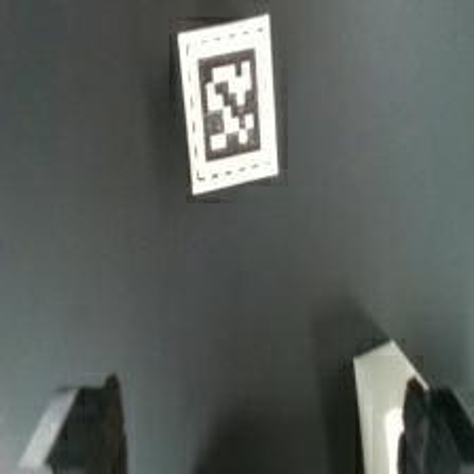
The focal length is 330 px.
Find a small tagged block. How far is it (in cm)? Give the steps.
Location: (225, 70)
Endpoints: (184, 108), (273, 100)
Size in the image = √((273 − 184)² + (108 − 100)²) = 89 px
Actual size ≈ 3.0 cm
Distance = focal length × actual size / size in the image = 330 × 3.0 / 89 = 11.1 cm
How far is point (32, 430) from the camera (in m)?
0.153
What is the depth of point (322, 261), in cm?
15.7
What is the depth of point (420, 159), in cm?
15.5
